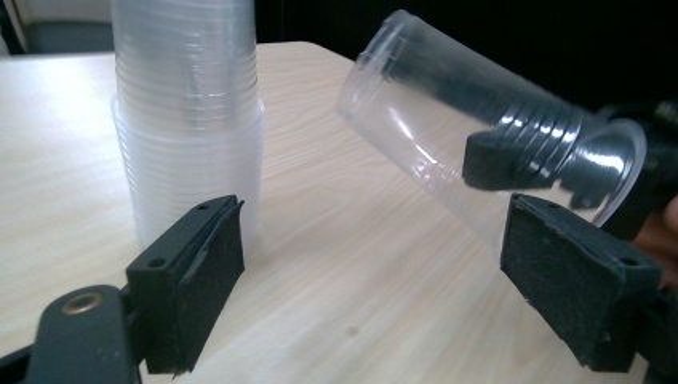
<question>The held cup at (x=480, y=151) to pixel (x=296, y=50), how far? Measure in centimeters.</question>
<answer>about 51.2 cm</answer>
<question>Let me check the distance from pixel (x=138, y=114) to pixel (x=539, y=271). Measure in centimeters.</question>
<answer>about 15.9 cm</answer>
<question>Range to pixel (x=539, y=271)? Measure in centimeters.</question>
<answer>about 8.6 cm</answer>
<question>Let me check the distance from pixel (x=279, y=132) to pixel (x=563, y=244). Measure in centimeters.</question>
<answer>about 31.2 cm</answer>
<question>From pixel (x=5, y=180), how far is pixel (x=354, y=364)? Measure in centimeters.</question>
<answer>about 25.7 cm</answer>
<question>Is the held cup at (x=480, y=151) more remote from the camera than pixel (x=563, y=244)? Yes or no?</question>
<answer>yes</answer>
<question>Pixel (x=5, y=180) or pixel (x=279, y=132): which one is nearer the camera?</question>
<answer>pixel (x=5, y=180)</answer>
